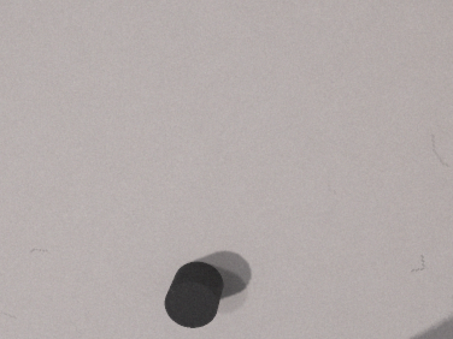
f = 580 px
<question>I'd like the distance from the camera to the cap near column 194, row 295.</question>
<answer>Roughly 15.3 cm from the viewpoint.</answer>
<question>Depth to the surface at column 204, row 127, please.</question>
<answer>The camera is 15.3 cm from the surface at column 204, row 127.</answer>
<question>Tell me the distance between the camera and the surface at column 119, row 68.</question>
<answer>Maybe 15.1 cm.</answer>
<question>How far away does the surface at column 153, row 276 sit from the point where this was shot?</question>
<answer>The surface at column 153, row 276 sits about 16.7 cm away.</answer>
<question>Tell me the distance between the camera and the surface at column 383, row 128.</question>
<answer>About 14.7 cm from the camera.</answer>
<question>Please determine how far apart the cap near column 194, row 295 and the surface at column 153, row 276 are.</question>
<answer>About 1.9 cm.</answer>
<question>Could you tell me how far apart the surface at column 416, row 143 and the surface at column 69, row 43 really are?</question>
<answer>Best guess: 9.0 cm.</answer>
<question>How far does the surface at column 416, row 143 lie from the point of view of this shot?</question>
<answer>About 14.7 cm from the camera.</answer>
